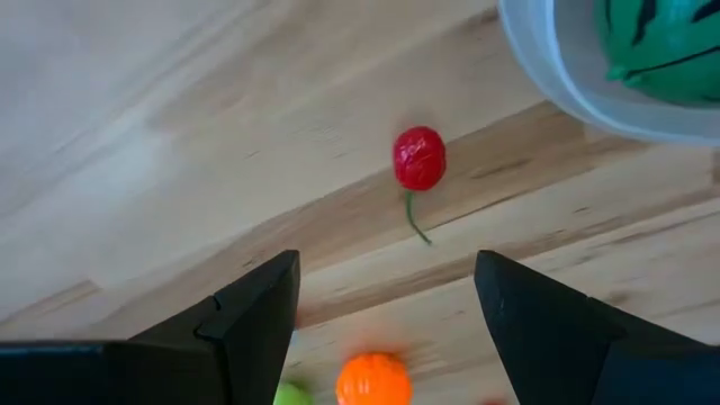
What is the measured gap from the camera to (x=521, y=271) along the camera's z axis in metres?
0.089

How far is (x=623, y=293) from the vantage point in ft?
0.725

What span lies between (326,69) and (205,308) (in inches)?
4.10

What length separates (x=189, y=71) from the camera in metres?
0.142

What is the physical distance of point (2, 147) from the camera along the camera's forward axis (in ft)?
0.536

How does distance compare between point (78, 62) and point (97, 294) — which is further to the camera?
point (97, 294)

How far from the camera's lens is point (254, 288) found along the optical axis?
7.8 centimetres

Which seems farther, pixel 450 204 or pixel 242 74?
pixel 450 204

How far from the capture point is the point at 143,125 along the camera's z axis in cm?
15.6

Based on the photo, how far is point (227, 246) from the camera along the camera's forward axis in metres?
0.200

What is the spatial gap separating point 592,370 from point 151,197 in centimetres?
18.9

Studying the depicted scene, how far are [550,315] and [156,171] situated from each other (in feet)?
0.560

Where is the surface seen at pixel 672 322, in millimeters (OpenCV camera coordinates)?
(205, 77, 239)

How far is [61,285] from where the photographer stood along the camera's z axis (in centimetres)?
22.1

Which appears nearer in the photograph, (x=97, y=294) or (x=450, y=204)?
(x=450, y=204)

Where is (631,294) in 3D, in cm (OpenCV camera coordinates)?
(16.5, 5.4, 22.2)

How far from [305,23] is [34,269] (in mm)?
218

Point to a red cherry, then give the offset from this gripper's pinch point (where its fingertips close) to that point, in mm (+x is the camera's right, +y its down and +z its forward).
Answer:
(419, 159), offset (12, -38, 36)
